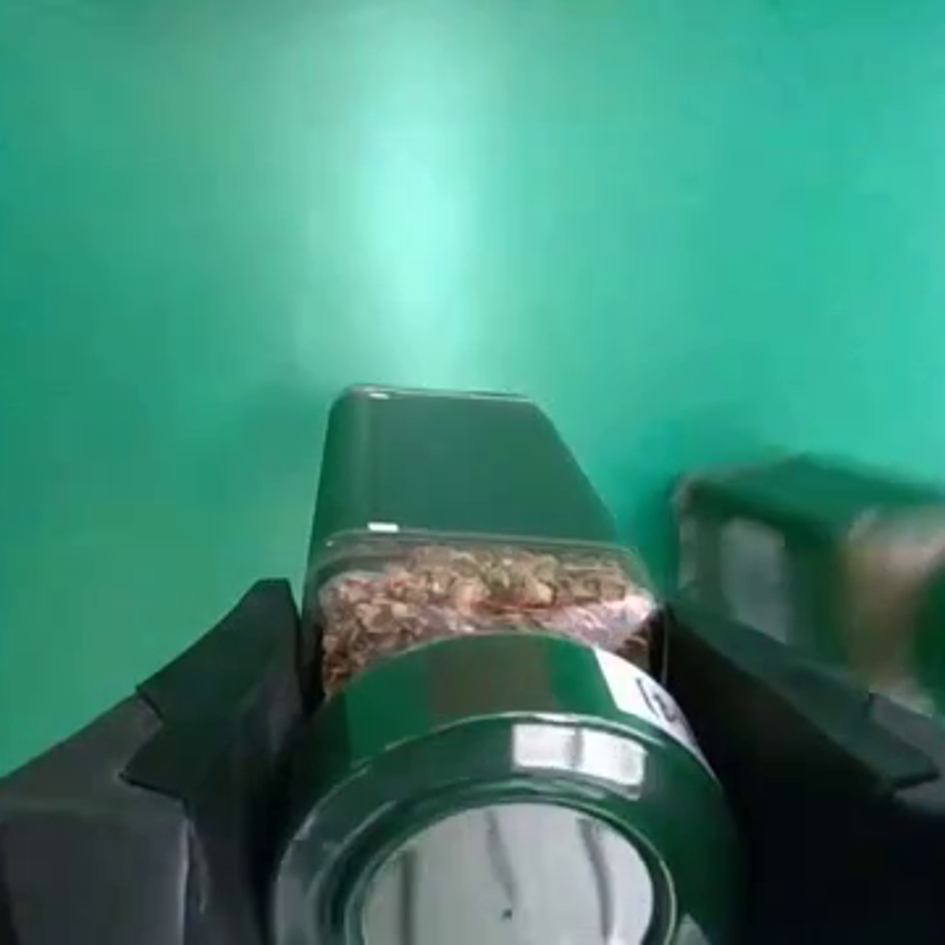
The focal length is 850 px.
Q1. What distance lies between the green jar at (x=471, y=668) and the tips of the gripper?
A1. Roughly 3.2 cm.

